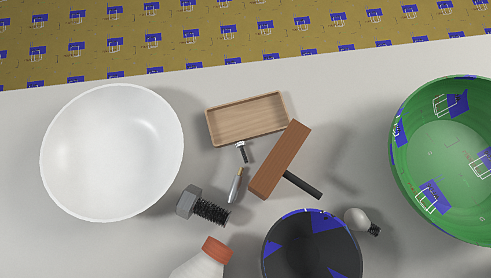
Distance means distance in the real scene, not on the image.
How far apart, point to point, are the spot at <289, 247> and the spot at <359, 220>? 7.9 centimetres
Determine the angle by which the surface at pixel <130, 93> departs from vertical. 33 degrees
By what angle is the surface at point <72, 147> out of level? 40 degrees
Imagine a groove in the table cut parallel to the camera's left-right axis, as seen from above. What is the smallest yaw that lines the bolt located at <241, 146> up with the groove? 71 degrees
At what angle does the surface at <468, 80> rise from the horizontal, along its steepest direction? 82 degrees
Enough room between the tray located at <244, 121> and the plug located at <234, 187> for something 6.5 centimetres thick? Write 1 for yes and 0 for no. 0
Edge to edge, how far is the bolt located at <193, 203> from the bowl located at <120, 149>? 1.4 centimetres
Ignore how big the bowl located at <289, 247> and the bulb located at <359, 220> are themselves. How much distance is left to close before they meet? 2.2 centimetres
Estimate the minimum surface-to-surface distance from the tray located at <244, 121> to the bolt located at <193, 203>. 5.1 centimetres
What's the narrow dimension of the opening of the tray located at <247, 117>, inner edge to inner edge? 4.5 centimetres
